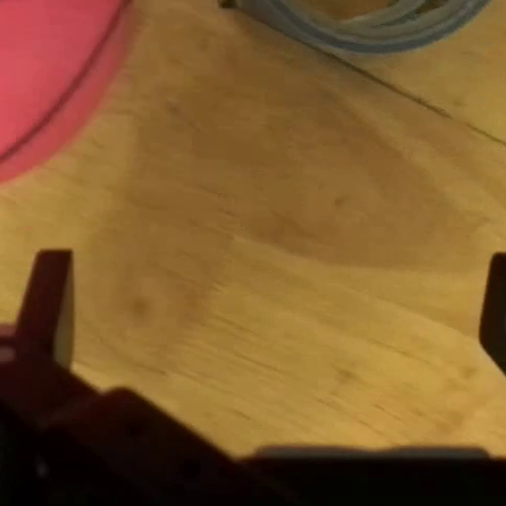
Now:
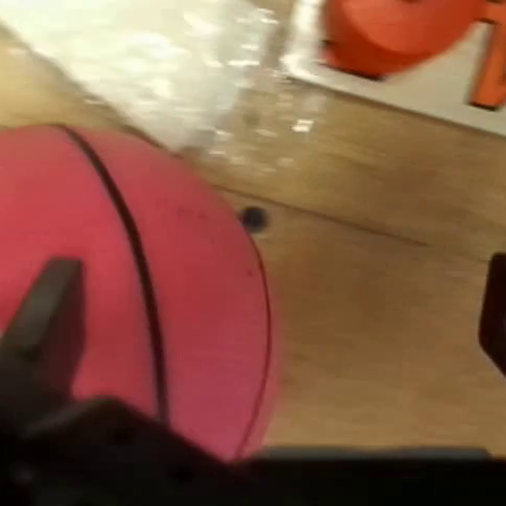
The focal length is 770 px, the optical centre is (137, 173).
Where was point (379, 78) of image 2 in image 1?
out of view
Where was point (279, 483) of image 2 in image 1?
on the gripper
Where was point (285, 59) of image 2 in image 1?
out of view
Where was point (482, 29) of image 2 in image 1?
out of view
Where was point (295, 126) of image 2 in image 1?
out of view
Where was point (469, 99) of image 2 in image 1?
out of view
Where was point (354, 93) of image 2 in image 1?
out of view
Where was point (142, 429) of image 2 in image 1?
on the gripper
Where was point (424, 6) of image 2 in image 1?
out of view
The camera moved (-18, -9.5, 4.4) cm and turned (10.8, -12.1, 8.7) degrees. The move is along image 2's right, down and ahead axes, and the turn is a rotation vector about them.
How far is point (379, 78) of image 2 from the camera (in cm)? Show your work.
In image 1: out of view, so can't triangulate
Estimated depth ≈ 22.8 cm
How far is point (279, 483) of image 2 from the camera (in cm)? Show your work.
In image 1: it moves with the camera, so can't triangulate
Estimated depth ≈ 8.1 cm
